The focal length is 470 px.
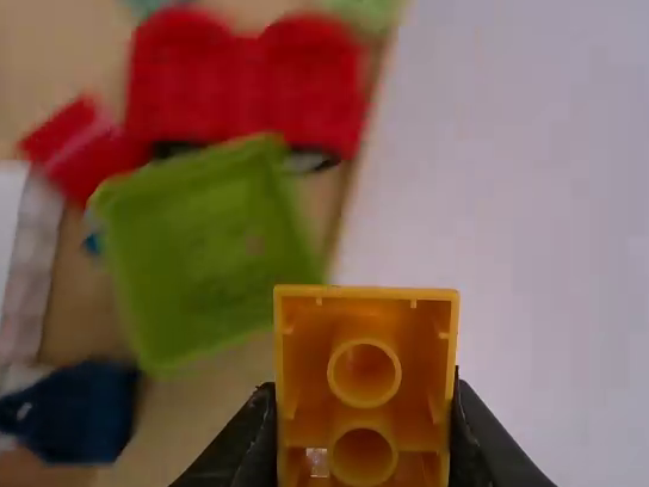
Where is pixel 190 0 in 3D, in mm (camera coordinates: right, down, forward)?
(-63, -114, 221)

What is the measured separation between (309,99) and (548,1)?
15.6 cm

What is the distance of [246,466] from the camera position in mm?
68

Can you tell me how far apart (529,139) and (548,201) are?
0.110 feet

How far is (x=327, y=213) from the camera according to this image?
0.213 metres

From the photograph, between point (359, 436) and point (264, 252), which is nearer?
point (359, 436)

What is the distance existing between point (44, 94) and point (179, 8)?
0.074 meters

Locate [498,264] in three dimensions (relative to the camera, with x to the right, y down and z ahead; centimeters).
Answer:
(8.4, 1.0, 22.0)

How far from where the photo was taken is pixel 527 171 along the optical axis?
0.229 meters

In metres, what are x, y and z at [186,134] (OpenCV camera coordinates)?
(-0.055, -0.044, 0.189)

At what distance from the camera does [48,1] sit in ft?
0.725

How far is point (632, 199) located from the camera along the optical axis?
0.231 meters

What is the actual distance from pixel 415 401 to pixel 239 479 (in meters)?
0.037

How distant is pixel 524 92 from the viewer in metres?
0.237

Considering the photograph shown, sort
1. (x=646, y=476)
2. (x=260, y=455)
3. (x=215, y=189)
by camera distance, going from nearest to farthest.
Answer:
(x=260, y=455) → (x=215, y=189) → (x=646, y=476)

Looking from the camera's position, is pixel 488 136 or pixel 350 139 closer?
pixel 350 139

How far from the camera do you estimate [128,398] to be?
185mm

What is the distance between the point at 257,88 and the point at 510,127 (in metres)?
0.129

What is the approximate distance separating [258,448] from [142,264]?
12.1cm

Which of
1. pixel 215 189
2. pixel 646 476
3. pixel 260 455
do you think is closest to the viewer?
pixel 260 455

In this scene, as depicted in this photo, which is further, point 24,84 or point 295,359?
point 24,84

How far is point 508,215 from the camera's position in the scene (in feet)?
0.736

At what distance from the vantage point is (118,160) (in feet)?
0.614
